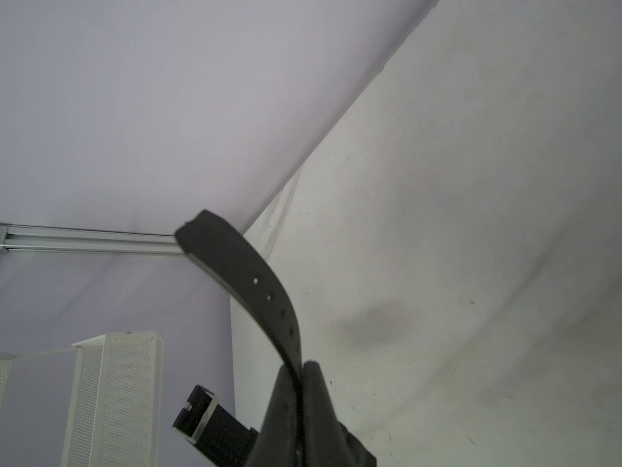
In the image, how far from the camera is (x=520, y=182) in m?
0.14

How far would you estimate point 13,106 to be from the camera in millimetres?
225

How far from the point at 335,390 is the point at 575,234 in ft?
0.66

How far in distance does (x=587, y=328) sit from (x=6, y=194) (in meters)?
0.57

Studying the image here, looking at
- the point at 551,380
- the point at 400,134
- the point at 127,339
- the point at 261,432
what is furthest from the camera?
the point at 127,339

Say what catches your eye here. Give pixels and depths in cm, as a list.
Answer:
- buckle [197, 416]: 14.2 cm

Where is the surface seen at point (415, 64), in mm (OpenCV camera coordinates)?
(74, -112, 188)

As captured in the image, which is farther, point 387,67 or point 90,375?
point 90,375

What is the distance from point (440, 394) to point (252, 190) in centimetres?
35.0

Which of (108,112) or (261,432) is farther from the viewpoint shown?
(108,112)

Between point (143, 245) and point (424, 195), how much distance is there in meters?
0.51

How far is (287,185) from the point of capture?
34.0 centimetres

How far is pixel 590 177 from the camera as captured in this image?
11.5 centimetres

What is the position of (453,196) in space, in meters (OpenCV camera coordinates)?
(0.085, -0.021, 0.162)

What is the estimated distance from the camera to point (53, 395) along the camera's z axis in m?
0.37

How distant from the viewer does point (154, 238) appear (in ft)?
1.64

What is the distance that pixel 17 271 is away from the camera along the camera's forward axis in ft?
1.30

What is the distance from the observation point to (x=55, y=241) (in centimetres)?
42.1
